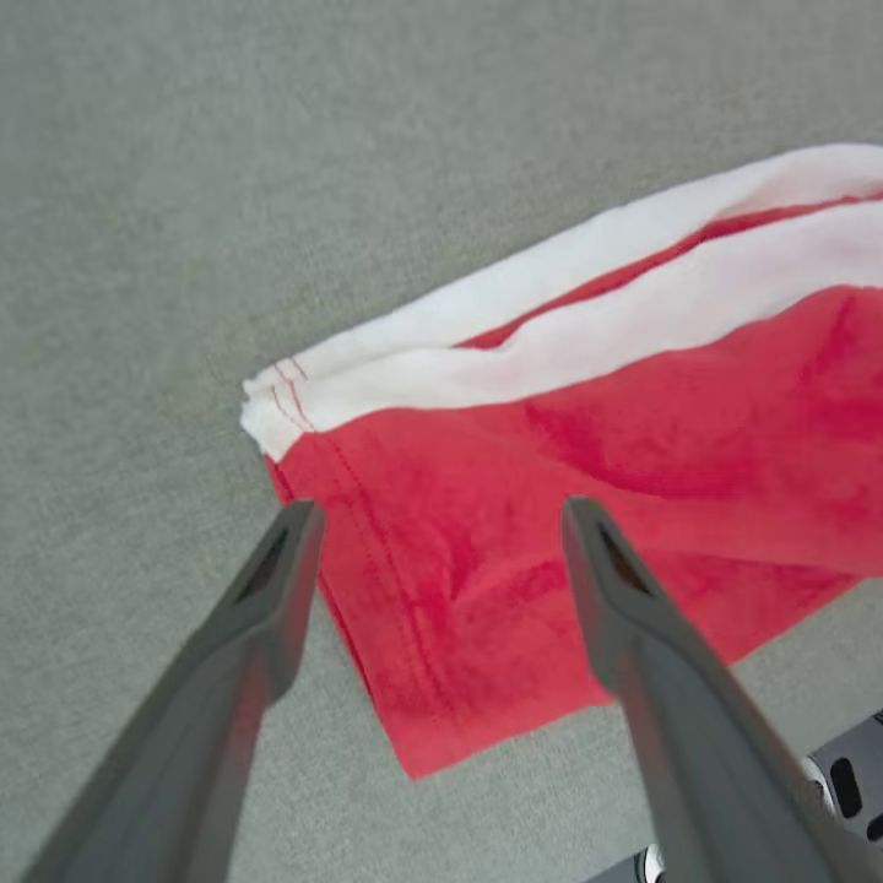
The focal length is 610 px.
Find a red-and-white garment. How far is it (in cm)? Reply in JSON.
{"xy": [749, 404], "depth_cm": 18.7}
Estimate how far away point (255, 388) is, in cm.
17.2
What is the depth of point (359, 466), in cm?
17.3
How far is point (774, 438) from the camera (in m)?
0.189
